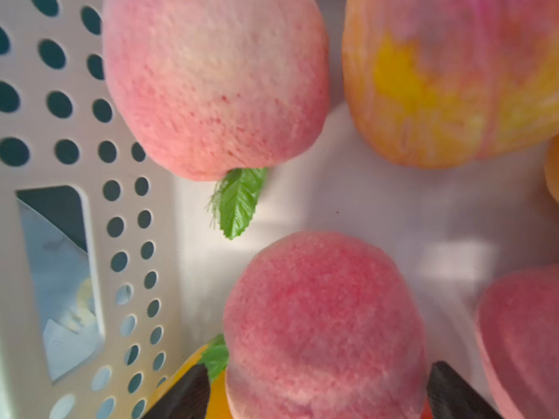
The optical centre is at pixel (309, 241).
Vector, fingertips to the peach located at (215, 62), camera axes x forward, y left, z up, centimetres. (-2.5, 2.5, 8.9)
